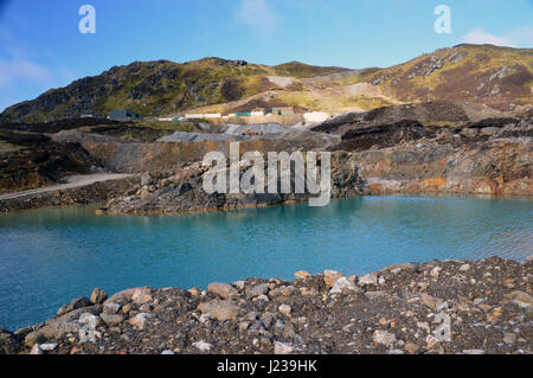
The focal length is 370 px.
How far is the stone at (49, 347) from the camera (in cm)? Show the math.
Endpoints: (39, 347), (57, 346)
Real span: about 39.5 cm
Span in pixels = sqrt((57 - 39)^2 + (347 - 346)^2) = 18 px
Depth = focal length * real span / span in pixels = 370 * 39.5 / 18 = 811.9 cm
